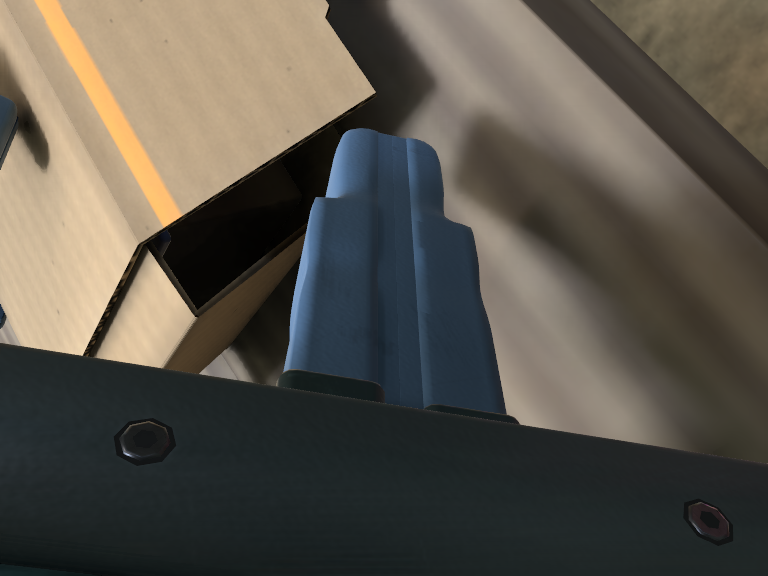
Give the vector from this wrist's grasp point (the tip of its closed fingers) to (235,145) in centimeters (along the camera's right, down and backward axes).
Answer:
(-3.2, -0.8, -0.9)

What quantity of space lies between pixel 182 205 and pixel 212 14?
0.046m

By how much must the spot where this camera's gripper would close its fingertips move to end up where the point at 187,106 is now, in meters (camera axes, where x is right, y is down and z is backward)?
(-0.044, -0.018, -0.012)

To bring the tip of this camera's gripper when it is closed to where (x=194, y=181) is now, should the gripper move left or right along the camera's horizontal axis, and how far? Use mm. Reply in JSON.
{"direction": "left", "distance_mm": 41}

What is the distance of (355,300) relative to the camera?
0.099 m

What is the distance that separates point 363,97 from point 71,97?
0.068 metres

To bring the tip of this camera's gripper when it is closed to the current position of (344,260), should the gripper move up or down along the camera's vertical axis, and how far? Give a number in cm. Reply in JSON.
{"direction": "down", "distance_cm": 1.9}

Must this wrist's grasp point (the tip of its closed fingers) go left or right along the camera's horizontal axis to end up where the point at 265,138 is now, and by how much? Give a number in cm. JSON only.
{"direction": "left", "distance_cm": 2.5}

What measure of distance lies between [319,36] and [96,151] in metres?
0.057

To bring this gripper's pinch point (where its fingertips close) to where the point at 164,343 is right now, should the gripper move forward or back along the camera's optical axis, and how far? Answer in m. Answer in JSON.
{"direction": "forward", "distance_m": 0.021}

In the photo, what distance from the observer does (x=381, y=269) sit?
4.25 inches

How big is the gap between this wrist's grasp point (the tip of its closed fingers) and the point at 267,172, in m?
0.068

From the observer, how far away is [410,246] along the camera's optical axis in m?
0.115

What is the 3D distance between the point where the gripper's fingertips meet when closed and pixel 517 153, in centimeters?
3.2

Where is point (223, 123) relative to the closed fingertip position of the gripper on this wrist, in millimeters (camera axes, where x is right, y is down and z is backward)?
(-35, -13, -10)

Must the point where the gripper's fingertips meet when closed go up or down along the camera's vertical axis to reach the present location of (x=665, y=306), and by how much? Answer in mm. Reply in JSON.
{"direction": "down", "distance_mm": 27}

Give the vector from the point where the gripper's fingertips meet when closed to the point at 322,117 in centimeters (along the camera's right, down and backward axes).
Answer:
(-1.3, -1.4, -0.8)

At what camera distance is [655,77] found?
0.157m

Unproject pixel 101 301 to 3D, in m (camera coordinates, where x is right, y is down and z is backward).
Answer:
(-0.070, 0.003, -0.179)

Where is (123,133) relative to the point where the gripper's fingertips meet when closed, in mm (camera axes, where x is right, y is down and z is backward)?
(-58, -12, -13)
